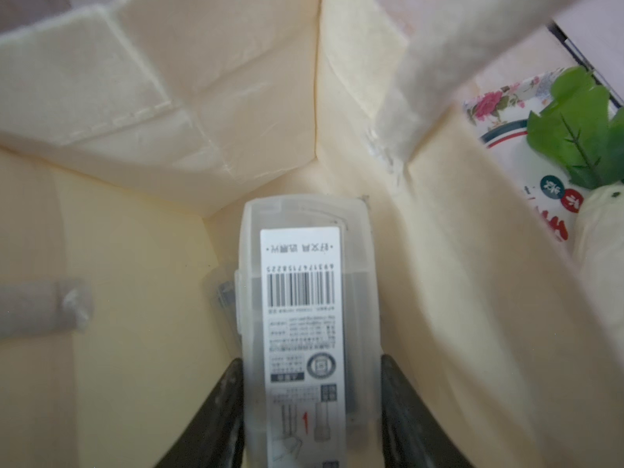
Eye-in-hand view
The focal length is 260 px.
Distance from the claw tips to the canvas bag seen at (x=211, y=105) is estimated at 4.0 in.
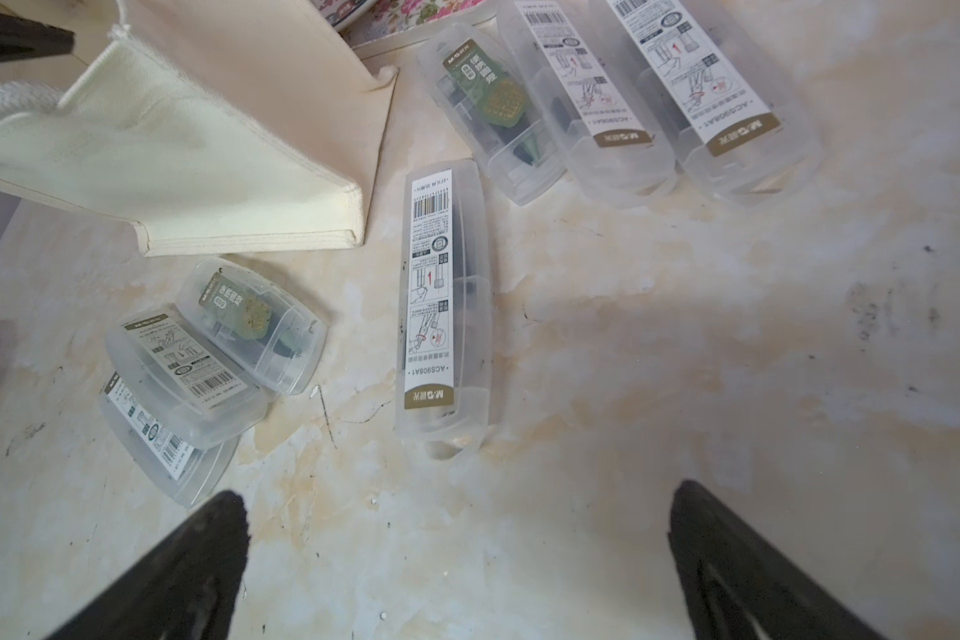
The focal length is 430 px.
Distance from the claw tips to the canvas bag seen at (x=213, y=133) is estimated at 7.6 in.
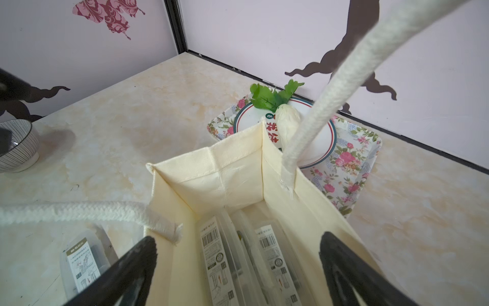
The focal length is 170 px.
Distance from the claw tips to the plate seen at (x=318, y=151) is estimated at 10.2 in.
